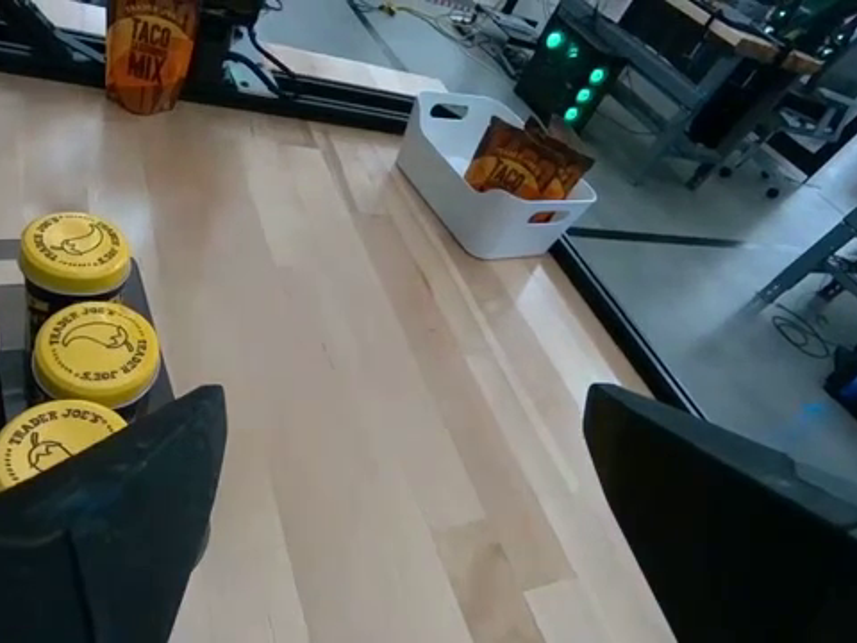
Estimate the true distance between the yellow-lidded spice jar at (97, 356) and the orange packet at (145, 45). 40.9 centimeters.
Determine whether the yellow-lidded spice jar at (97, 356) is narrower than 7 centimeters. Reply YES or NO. YES.
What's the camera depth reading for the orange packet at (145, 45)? 53.4 centimeters.
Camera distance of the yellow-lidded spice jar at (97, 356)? 23.8 centimeters.
